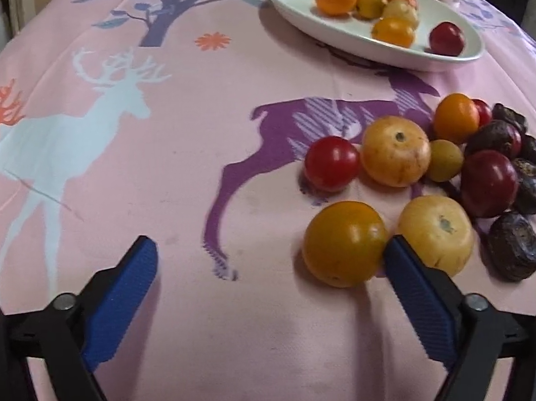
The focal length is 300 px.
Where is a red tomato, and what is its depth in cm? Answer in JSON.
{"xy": [333, 159], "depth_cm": 15.2}
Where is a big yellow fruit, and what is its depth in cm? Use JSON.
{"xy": [344, 243], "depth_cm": 11.4}
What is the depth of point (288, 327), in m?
0.12
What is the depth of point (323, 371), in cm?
10.4
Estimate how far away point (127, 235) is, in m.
0.14
